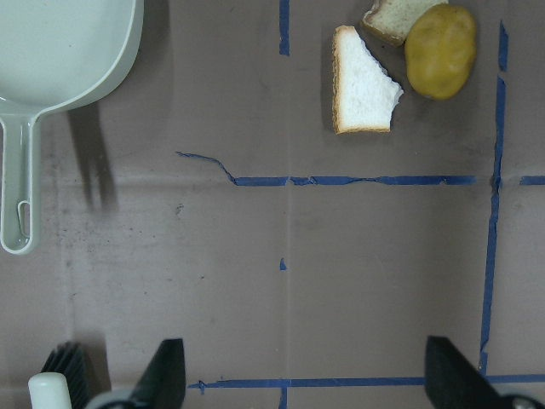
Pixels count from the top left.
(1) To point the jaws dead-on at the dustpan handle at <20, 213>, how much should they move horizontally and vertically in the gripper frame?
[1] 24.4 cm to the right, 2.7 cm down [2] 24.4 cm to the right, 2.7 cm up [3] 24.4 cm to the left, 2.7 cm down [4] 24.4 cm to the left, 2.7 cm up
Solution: [4] 24.4 cm to the left, 2.7 cm up
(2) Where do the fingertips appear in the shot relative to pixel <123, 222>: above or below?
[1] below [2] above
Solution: [1] below
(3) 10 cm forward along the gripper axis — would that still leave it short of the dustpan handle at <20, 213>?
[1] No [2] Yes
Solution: [2] Yes
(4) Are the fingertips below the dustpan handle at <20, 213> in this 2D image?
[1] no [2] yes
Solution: [2] yes
